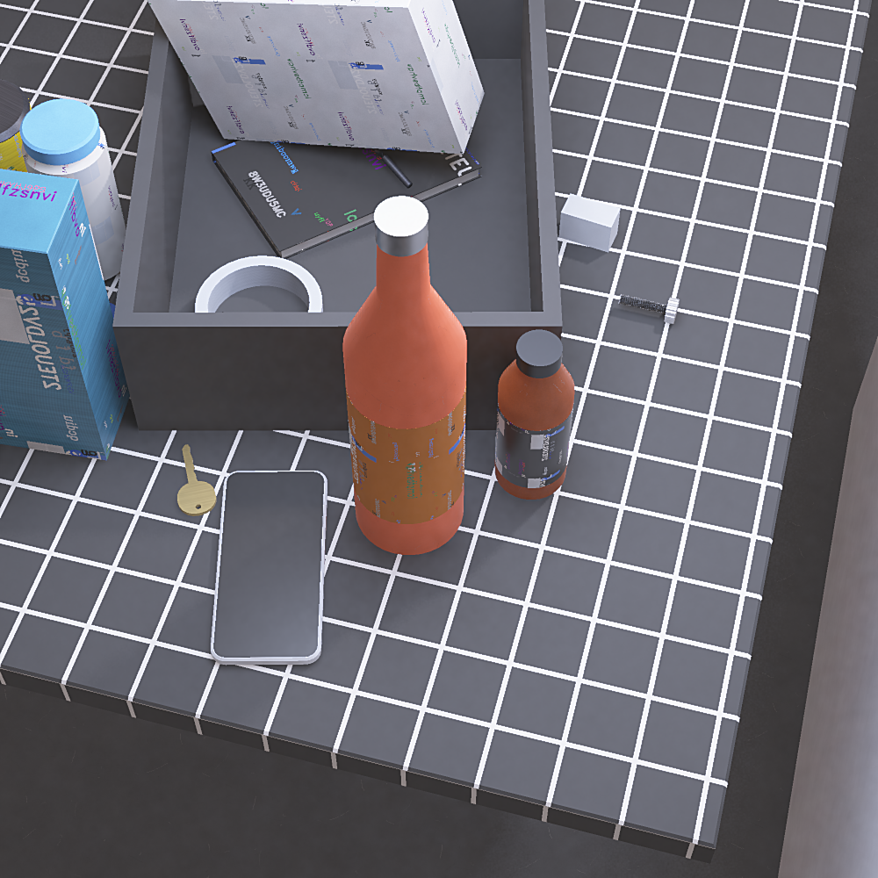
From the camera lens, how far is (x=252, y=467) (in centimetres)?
120.5

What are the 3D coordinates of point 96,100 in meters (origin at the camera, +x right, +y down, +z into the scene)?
(-0.288, -0.285, 1.419)

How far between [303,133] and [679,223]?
1.006 ft

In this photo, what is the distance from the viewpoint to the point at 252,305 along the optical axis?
1286 millimetres

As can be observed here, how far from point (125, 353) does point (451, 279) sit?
27.8 centimetres

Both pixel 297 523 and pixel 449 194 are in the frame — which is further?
pixel 449 194

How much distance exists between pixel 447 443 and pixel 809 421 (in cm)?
131.3

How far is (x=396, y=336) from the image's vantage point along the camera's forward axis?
38.99 inches

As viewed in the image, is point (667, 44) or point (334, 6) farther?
point (667, 44)

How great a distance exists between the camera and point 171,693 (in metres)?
1.102

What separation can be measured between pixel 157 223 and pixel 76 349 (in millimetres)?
164

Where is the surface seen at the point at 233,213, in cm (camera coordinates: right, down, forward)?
(-16.3, -17.9, 134.1)

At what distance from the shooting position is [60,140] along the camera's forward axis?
1189 millimetres

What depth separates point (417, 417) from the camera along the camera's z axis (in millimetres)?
1031

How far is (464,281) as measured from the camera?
51.19 inches

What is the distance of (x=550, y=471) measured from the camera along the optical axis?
116.5cm

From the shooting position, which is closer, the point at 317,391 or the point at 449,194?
the point at 317,391
